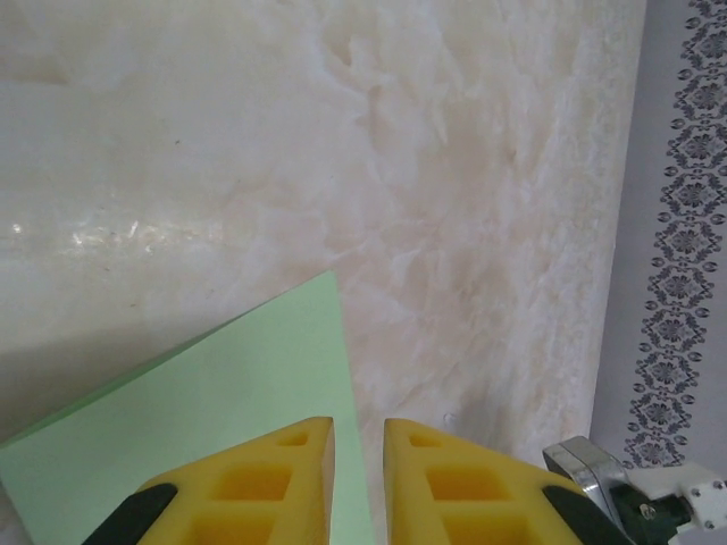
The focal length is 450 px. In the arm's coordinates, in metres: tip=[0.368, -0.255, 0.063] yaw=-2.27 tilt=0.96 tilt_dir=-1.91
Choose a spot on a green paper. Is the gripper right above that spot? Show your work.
Green paper: pixel (270, 369)
Where the gripper would land: (221, 384)
Offset right in the picture ≈ 0.017 m
Offset up in the picture ≈ 0.000 m
Picture right, in the arm's axes = (cos(yaw), sin(yaw)) = (cos(-2.27), sin(-2.27)) = (-0.644, -0.765)
Picture up, in the arm's axes = (-sin(yaw), cos(yaw)) = (0.765, -0.644)
Move = offset right · picture right + offset up · picture up = 0.017 · (-0.644, -0.765) + 0.000 · (0.765, -0.644) = (-0.011, -0.013) m
Goal = tip + move = (0.368, -0.255) + (-0.011, -0.013) = (0.357, -0.268) m
Distance to move = √((-0.011)² + (-0.013)²) = 0.017 m
Lined up (within 0.02 m)? 0.017 < 0.02, so yes
